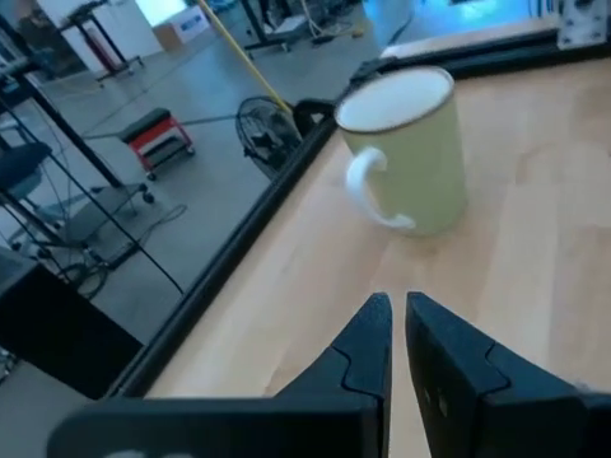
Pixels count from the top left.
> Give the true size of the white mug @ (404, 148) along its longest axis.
13.9cm.
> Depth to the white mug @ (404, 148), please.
Estimated at 30.0cm.
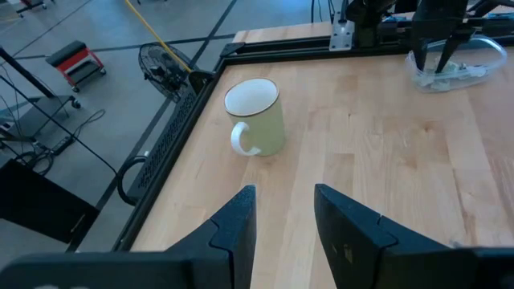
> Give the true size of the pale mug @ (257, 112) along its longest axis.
13.7cm.
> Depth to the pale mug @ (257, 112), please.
Estimated at 39.7cm.
